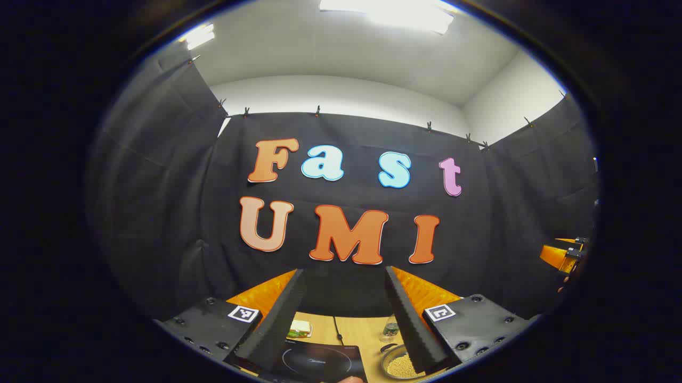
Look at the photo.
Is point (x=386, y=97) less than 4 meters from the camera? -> yes
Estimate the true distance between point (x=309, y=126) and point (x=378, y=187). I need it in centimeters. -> 57.5
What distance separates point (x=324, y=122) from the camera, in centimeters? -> 95.9
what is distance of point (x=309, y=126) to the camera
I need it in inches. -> 37.0
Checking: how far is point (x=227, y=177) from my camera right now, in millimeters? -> 818
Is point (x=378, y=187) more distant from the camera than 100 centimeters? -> no
